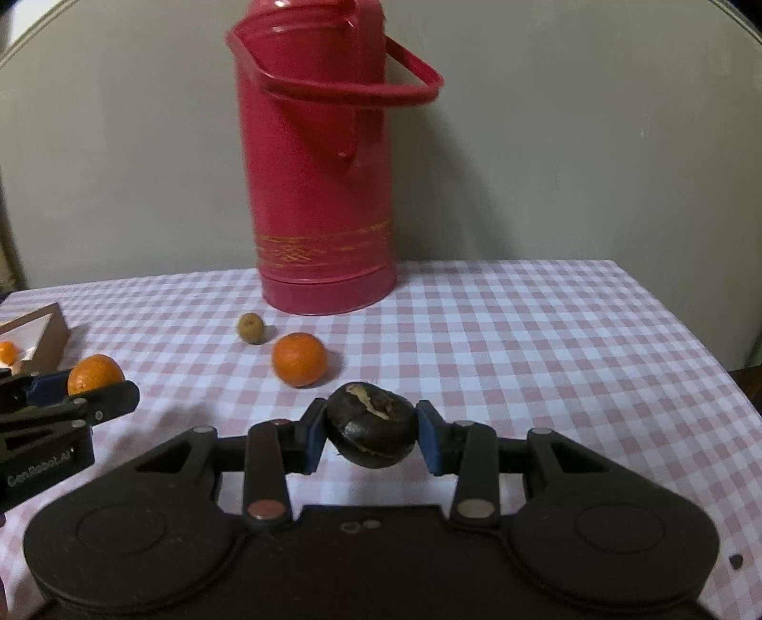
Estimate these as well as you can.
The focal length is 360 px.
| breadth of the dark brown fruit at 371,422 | 35 millimeters |
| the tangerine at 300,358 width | 40 millimeters |
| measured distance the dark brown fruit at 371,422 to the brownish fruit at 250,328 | 205 millimeters |
